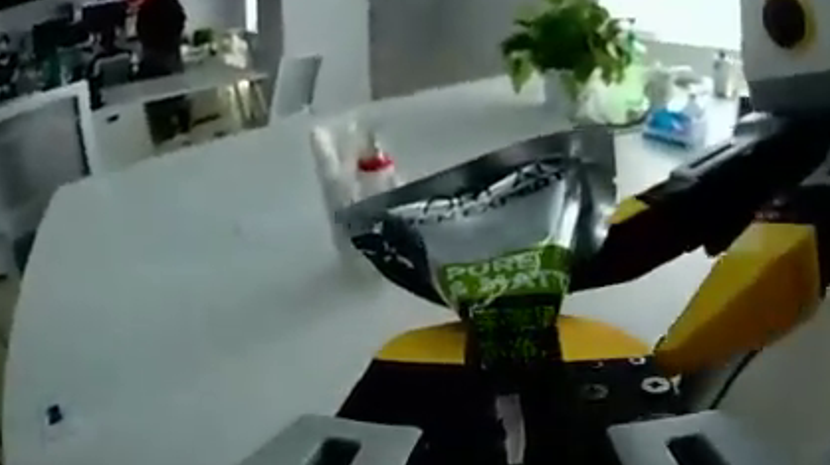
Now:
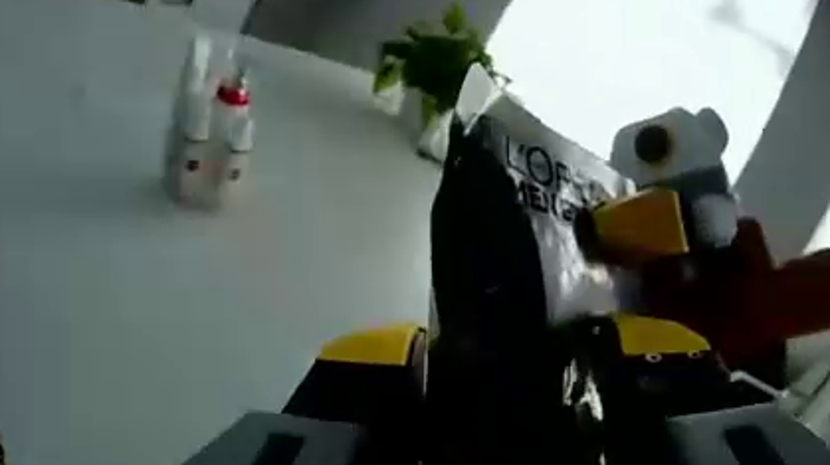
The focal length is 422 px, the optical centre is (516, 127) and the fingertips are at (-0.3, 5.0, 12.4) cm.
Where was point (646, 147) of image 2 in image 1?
[779, 24]
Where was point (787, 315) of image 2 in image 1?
out of view
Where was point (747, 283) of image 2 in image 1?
out of view
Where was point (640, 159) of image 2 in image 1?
[777, 44]
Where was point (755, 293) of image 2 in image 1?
out of view
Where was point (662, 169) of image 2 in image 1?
[808, 56]
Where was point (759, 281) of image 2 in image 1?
out of view
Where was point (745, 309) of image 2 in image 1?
out of view
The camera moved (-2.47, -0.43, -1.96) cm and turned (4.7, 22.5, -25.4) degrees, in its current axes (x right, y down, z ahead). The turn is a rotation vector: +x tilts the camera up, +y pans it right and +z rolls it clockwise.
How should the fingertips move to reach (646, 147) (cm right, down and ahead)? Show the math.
Match in image 1: (779, 24)
Lens distortion: too large to triangulate
Depth by eye ≈ 25.2 cm
Right of the camera ≈ 8.0 cm
Down from the camera ≈ 1.3 cm
Offset = (right, down, depth) − fingertips = (8.0, 1.3, 25.2) − (-0.3, 5.0, 12.4) = (8.3, -3.7, 12.8) cm
Between the fingers? no
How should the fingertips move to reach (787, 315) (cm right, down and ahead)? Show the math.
Match in image 1: out of view, so can't triangulate
Depth by eye ≈ 21.8 cm
Right of the camera ≈ 18.1 cm
Down from the camera ≈ 12.6 cm
Offset = (right, down, depth) − fingertips = (18.1, 12.6, 21.8) − (-0.3, 5.0, 12.4) = (18.4, 7.6, 9.4) cm
Between the fingers? no
